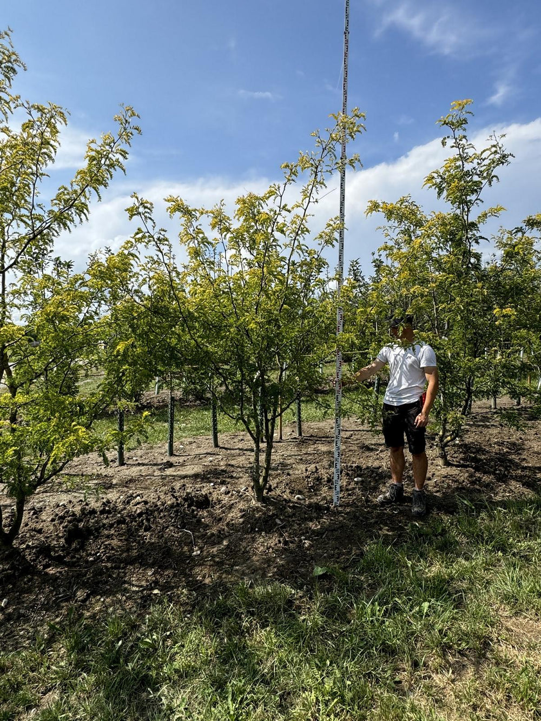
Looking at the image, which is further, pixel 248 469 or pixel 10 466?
pixel 248 469

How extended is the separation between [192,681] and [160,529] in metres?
1.63

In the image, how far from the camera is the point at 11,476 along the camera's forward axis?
2842mm

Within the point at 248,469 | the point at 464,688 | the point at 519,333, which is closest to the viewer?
the point at 464,688

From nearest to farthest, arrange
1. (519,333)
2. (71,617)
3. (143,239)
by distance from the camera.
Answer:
(71,617) < (143,239) < (519,333)

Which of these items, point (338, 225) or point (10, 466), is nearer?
point (10, 466)

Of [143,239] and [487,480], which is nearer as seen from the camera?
[143,239]

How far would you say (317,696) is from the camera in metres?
2.05

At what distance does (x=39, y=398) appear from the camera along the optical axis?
9.43 feet

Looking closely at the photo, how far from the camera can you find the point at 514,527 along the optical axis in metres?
3.39

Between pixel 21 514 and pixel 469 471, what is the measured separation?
4573 mm

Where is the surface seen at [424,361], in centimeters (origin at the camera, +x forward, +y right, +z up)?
(373, 143, -1)

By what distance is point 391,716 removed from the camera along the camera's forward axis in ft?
6.31

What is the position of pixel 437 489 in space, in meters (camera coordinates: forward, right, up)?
(4.29, 1.79, -1.38)

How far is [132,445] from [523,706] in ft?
20.9

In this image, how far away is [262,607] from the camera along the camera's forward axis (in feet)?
8.83

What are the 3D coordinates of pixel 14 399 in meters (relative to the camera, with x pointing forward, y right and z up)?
(2.87, -1.83, -0.28)

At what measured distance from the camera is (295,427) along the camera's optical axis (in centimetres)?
799

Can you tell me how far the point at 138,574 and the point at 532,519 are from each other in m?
3.40

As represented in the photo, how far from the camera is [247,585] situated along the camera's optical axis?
292cm

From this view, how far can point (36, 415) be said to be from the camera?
2.87 metres

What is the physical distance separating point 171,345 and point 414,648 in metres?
2.74

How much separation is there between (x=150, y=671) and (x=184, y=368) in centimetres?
214
